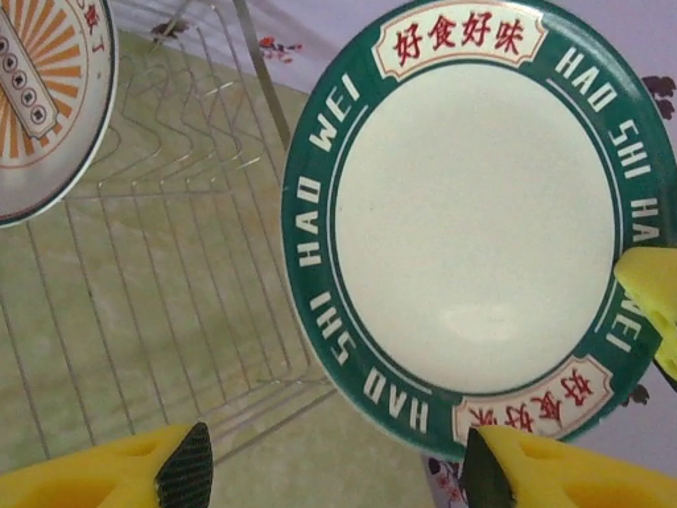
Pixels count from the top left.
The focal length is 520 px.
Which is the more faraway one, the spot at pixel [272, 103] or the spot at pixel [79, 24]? spot at pixel [272, 103]
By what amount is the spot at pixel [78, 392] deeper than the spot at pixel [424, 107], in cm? 16.6
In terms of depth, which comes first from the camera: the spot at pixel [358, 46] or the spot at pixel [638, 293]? spot at pixel [358, 46]
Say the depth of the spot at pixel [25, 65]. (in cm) 30.2
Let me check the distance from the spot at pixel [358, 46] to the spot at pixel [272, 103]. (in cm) 32.9
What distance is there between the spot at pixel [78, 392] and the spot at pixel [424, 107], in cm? 32.0
